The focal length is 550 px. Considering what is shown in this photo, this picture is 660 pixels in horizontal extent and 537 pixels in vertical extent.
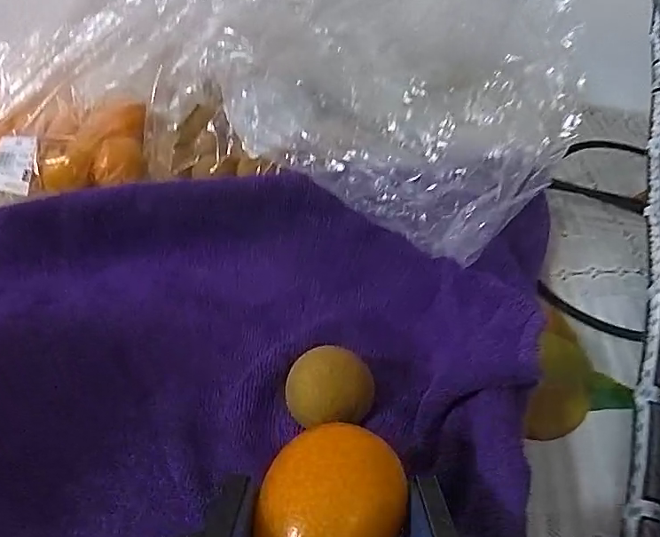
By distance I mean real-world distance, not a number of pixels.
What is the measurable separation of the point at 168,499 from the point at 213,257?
0.11 metres

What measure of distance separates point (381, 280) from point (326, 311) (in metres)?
0.03

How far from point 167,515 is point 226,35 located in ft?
0.74

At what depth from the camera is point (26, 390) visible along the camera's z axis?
192mm

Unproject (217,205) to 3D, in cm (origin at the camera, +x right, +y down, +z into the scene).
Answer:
(-4.8, -2.8, 23.1)

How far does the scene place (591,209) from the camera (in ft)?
0.82

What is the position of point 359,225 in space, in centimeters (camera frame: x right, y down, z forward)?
(1.2, -1.7, 21.6)

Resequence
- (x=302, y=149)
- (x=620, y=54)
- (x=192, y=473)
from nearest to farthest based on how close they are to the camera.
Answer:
(x=192, y=473) < (x=302, y=149) < (x=620, y=54)

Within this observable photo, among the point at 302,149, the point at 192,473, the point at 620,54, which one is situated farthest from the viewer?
the point at 620,54

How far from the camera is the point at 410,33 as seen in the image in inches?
8.26

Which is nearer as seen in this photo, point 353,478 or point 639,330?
point 353,478

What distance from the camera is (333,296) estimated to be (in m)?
0.21

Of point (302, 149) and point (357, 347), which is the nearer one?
point (357, 347)

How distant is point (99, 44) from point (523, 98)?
0.27 metres

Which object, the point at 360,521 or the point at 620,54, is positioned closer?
the point at 360,521

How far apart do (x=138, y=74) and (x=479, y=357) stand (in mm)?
271

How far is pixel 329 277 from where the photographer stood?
21.9cm

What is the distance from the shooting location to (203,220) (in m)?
0.23

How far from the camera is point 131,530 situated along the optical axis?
146 mm

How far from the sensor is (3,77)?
1.065 ft

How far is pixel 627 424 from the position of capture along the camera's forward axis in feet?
0.54

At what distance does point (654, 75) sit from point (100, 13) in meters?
0.33

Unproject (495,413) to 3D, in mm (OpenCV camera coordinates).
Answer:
(43, 37, 135)
